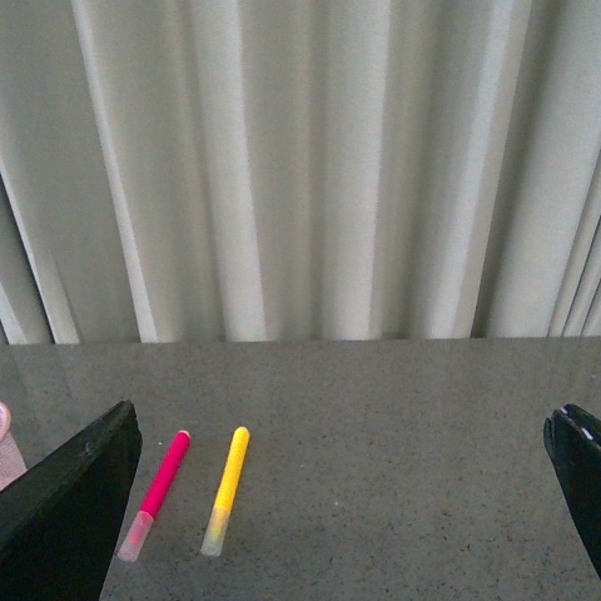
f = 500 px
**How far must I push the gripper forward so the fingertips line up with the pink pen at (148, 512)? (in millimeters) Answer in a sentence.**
Looking down the gripper's axis, the fingertips are behind the pink pen at (148, 512) by 196 millimeters.

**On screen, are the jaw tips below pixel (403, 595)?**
No.

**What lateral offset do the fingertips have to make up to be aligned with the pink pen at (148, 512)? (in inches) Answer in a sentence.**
The left-right offset of the pink pen at (148, 512) with respect to the end effector is 5 inches to the left.

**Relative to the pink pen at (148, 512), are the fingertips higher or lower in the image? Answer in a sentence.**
In the image, the fingertips appear higher than the pink pen at (148, 512).

